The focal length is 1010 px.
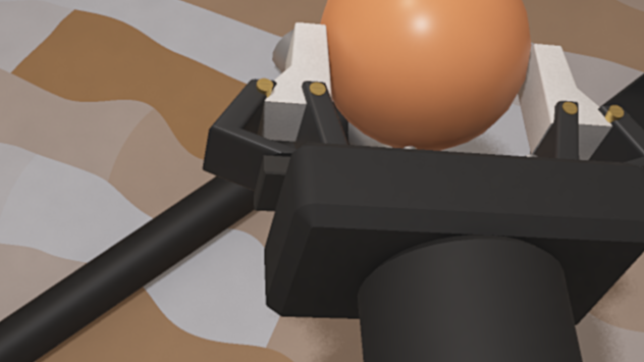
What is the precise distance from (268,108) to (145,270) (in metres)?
0.22

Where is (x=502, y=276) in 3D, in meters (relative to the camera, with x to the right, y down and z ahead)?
(0.044, 0.023, 0.244)

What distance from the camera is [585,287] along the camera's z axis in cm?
28.1

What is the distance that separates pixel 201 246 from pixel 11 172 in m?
0.12

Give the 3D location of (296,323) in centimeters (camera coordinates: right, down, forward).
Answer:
(-1.2, 6.9, 48.5)

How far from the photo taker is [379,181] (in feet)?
0.82

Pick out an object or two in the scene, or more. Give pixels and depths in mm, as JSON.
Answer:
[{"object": "ball", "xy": [425, 44], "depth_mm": 287}]

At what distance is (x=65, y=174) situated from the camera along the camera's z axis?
0.54 m

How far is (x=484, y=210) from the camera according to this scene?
252mm

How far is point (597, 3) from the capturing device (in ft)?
1.86

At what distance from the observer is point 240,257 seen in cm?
50.4

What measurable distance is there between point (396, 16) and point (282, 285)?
83mm

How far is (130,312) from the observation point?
494 millimetres

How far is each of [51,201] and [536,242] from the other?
335 millimetres

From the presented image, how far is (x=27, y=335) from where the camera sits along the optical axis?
46.6cm
